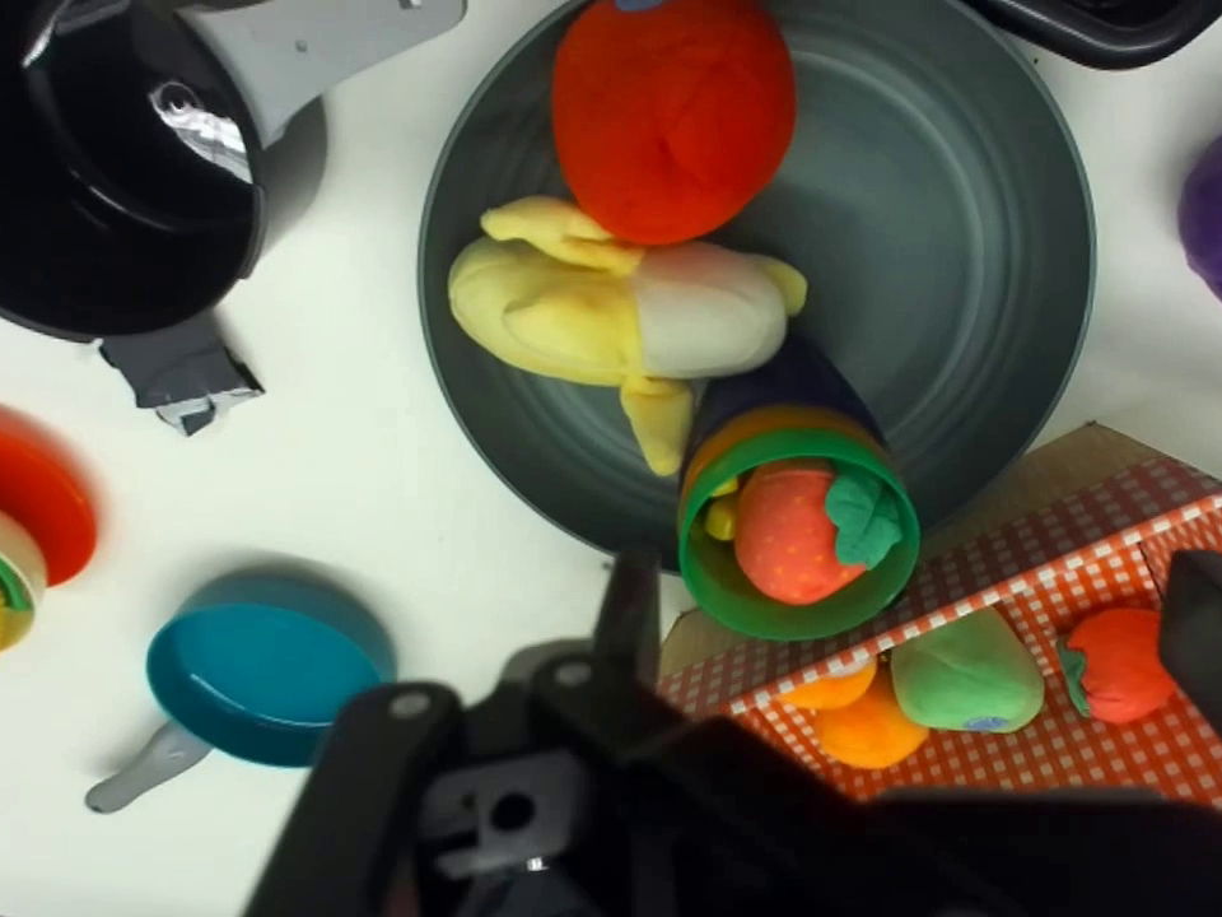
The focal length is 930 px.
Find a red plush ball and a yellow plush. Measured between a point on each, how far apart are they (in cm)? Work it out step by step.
Red plush ball: pixel (675, 80), depth ≈ 26.5 cm
Yellow plush: pixel (596, 310), depth ≈ 31.1 cm
Offset in the image plane ≈ 6.4 cm
Depth offset = 31.1 - 26.5 = 4.6 cm
Total distance = √(offset in the image plane² + depth offset²) = √(6.4² + 4.6²) = 7.9 cm
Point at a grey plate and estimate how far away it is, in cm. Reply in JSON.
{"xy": [923, 205], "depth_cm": 35.6}
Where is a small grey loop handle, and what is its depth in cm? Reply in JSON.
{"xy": [177, 749], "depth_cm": 49.5}
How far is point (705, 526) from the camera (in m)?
0.33
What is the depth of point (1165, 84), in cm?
34.0
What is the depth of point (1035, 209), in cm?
34.2
